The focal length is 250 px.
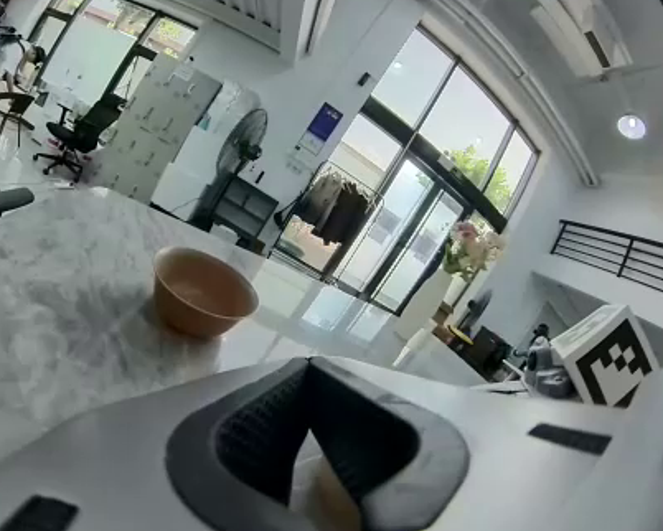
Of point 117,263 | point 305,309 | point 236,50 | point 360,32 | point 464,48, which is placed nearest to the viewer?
point 117,263

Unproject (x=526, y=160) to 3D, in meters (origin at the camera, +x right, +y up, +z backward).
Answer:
(3.964, 1.966, -4.113)

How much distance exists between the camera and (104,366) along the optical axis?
0.432 feet

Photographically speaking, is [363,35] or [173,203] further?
[363,35]

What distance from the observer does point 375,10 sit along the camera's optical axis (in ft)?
8.14

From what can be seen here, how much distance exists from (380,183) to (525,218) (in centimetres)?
293.0

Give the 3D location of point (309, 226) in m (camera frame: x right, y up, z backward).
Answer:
(-0.307, 0.540, -3.430)

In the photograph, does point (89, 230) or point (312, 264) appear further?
point (312, 264)

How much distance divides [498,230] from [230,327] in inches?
208.45

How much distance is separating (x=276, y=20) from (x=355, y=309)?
3443mm

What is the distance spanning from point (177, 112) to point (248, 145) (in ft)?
3.46

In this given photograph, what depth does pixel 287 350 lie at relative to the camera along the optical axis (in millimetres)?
306

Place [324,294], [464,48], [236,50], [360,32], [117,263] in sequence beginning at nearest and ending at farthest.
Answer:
1. [117,263]
2. [324,294]
3. [236,50]
4. [360,32]
5. [464,48]

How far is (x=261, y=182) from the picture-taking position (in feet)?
9.49

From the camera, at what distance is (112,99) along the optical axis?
2129 millimetres

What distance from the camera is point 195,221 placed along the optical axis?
2.57 m

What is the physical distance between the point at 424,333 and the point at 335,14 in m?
3.91

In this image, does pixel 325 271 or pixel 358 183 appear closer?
pixel 358 183

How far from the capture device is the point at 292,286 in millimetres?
517

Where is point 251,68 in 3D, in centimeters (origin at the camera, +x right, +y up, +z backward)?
(-95.0, 244.1, -242.9)

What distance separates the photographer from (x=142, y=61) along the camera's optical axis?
7.459ft

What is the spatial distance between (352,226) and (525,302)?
4233 millimetres

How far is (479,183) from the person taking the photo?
3.96m
